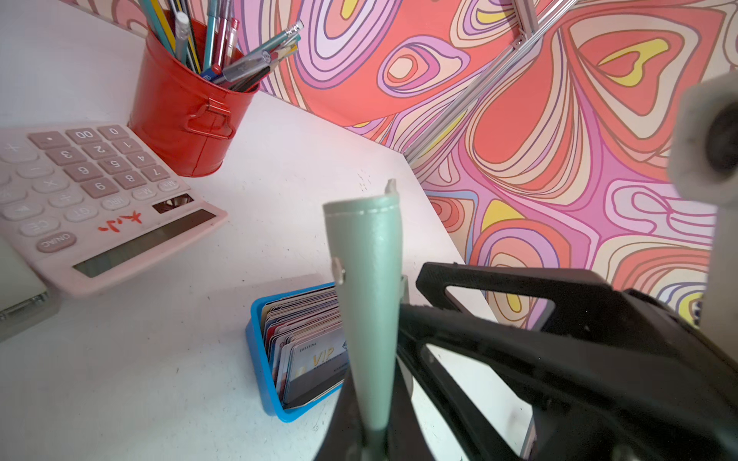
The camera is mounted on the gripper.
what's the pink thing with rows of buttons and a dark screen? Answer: it's a calculator.
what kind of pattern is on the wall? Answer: colorful swirly, psychedelic shapes
how much further is the bright blue rectangular plastic tray near (256, 350) than the spot near (365, 279) from the cam Answer: About 6 inches
Between the bright blue rectangular plastic tray near (256, 350) and point (79, 212), what's the distance? Answer: About 6 inches
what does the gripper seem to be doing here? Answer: it seems to be holding a pale green item above the white table, near a container of cards.
